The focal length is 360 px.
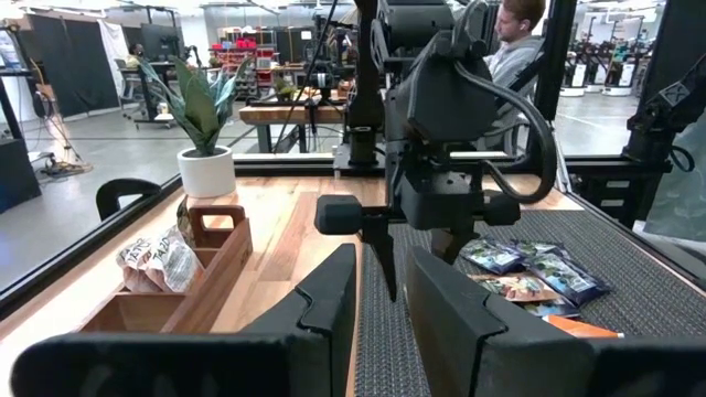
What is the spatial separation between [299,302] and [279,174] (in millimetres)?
733

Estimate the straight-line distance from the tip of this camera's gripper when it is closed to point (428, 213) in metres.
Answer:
0.171

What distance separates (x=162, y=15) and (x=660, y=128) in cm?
489.3

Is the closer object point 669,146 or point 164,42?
point 669,146

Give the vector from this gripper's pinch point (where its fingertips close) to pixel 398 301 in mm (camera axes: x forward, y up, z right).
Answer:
(262, -85, 34)

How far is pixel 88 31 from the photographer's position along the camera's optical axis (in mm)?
4075

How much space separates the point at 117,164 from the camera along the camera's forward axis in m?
3.215

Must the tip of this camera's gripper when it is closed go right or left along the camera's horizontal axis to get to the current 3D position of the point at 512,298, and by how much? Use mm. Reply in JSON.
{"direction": "right", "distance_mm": 150}

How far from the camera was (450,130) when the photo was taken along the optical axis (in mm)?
240

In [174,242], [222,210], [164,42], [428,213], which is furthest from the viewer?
[164,42]

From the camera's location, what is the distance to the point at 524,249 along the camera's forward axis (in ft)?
1.495

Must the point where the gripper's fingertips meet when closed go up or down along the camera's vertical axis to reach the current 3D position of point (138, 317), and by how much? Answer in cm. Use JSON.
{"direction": "down", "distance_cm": 8.5}

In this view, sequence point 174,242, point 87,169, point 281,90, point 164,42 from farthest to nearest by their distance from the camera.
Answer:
point 164,42
point 87,169
point 281,90
point 174,242

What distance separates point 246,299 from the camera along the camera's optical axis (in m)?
0.384

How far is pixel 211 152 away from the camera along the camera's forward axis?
2.230 feet

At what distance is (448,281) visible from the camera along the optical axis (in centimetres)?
7.8

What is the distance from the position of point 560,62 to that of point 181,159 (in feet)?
2.396

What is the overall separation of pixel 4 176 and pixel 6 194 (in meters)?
0.131

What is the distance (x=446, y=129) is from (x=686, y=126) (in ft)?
2.554

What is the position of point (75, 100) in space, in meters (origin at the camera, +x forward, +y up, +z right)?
(3.911, 1.120, -3.105)

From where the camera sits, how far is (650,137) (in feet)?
2.426

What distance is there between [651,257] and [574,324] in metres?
0.206

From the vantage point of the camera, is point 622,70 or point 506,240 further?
point 622,70

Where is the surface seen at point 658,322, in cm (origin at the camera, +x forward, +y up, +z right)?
(33.1, -11.3, 28.3)

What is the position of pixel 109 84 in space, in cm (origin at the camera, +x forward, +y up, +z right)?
(438.4, 146.0, -305.4)

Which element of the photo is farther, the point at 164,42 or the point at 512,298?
the point at 164,42

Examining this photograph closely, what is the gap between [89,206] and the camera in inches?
103.21
